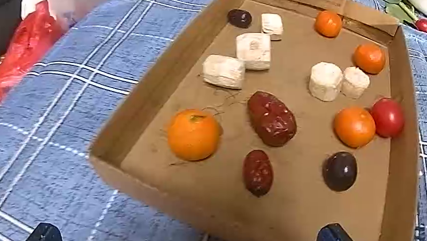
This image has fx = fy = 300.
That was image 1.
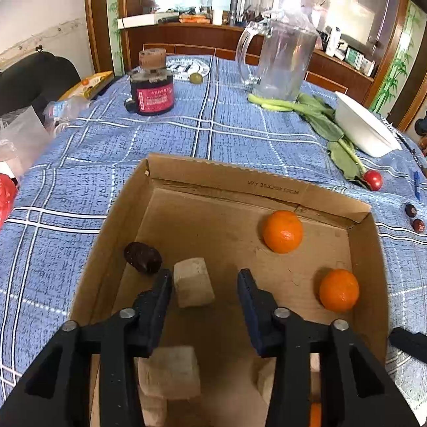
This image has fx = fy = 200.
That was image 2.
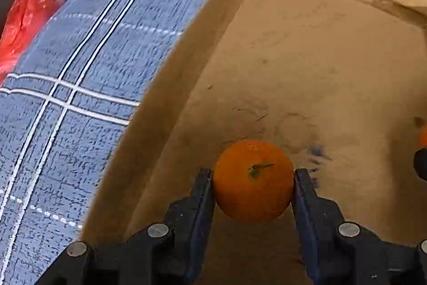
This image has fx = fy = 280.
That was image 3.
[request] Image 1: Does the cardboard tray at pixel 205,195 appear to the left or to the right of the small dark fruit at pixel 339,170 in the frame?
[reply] Left.
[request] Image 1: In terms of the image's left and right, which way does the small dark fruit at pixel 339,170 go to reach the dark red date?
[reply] Left.
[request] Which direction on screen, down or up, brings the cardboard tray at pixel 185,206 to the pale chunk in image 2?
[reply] Down.
